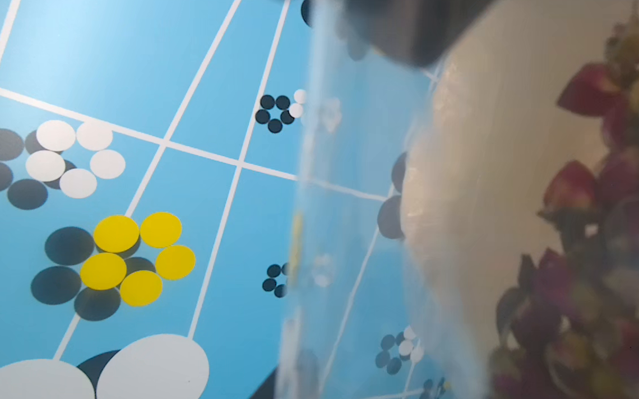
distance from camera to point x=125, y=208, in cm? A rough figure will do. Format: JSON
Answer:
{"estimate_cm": 42}
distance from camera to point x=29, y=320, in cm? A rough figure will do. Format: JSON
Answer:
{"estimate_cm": 44}
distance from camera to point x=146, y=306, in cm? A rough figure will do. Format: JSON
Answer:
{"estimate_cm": 45}
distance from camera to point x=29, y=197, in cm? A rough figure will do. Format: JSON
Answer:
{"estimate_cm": 41}
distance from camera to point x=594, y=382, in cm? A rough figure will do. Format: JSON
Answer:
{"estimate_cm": 12}
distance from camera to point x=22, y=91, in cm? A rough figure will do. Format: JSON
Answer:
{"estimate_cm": 38}
